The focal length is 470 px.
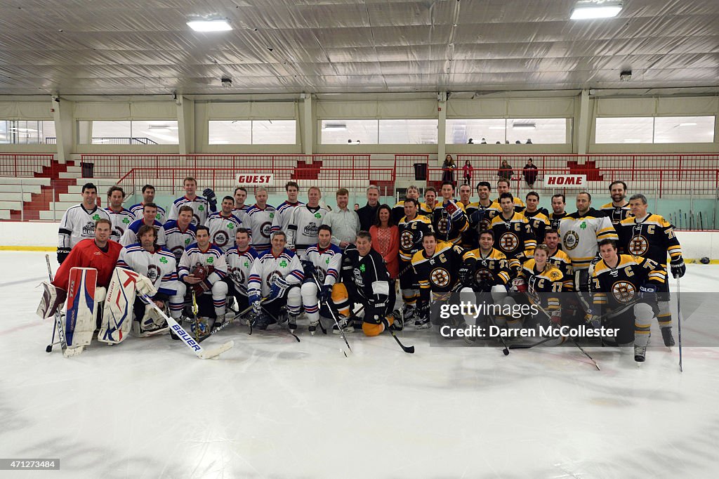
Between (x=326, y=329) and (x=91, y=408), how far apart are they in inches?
87.9

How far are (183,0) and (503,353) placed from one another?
8.42 metres

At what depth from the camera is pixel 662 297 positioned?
3998mm

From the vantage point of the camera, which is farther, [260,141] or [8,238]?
[260,141]

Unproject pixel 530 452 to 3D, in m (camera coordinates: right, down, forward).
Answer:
(0.87, 1.09, 2.39)

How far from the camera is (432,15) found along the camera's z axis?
917 cm

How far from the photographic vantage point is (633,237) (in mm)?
4363

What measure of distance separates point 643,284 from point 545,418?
1.87 m

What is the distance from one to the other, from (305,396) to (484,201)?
3230mm

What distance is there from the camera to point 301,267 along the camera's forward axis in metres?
4.71

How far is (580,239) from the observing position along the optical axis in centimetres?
459

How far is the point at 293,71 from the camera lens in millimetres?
13438

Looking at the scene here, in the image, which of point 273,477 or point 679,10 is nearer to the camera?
point 273,477

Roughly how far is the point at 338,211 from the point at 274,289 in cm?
138

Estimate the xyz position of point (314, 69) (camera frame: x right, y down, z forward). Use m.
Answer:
(-1.26, -4.79, 13.19)

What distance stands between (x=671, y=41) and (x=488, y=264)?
32.2ft

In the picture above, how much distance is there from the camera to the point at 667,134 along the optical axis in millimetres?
15922

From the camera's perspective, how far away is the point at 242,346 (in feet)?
13.7

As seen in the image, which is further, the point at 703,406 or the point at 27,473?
the point at 703,406

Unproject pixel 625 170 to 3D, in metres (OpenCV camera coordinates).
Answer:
(8.24, -2.14, 14.48)

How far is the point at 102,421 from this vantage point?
8.83 feet

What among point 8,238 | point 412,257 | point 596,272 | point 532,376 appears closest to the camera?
point 532,376

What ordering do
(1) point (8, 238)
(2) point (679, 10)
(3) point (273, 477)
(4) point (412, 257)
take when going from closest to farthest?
(3) point (273, 477), (4) point (412, 257), (2) point (679, 10), (1) point (8, 238)
